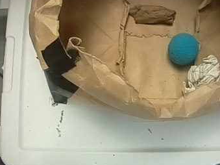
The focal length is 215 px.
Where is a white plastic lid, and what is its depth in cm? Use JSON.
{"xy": [147, 138], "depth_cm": 28.0}
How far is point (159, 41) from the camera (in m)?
0.293
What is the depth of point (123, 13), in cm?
29.2
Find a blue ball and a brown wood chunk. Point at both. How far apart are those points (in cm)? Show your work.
Blue ball: pixel (184, 49), depth ≈ 26.2 cm
Brown wood chunk: pixel (153, 14), depth ≈ 28.3 cm
Gap across the image ≈ 6.4 cm
Depth gap = 28.3 - 26.2 = 2.1 cm
Straight-line distance = √(gap across the image² + depth gap²) = √(6.4² + 2.1²) = 6.7 cm
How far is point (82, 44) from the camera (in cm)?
29.4
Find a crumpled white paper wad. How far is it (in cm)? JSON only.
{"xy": [205, 74], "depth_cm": 25.5}
